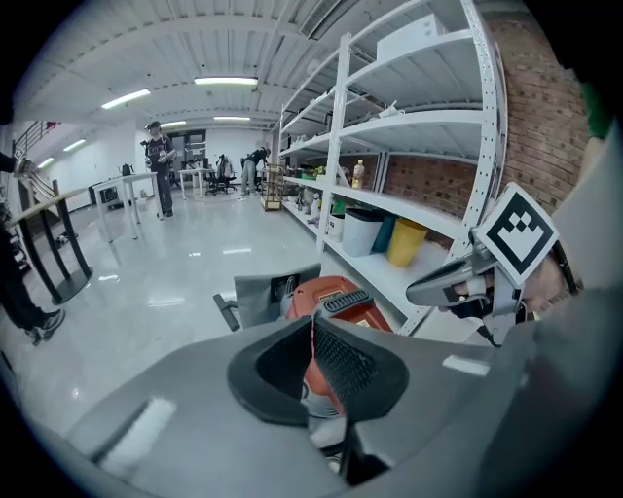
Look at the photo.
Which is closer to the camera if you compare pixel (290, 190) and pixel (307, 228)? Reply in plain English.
Depth-wise, of pixel (290, 190) and pixel (307, 228), the nearer is pixel (307, 228).
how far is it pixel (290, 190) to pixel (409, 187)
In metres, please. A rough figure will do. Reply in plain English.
The actual distance between pixel (290, 190) and pixel (409, 187) is close to 2.0 metres.
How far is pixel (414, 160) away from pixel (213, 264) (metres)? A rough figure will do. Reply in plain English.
The Euclidean distance from pixel (414, 160) to pixel (213, 264) measures 1.9 metres.
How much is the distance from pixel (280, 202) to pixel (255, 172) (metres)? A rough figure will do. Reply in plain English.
A string stretched from pixel (280, 202) to pixel (255, 172) would measure 2.0 metres.
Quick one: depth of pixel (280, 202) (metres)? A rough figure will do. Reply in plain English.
The range from the camera to pixel (280, 202) is 2.6 metres.
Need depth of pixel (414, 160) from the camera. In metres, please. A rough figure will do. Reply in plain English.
By my estimate, pixel (414, 160) is 1.0 metres from the camera.
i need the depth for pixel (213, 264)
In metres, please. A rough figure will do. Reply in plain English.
Along the camera's viewing axis, pixel (213, 264) is 1.0 metres out.
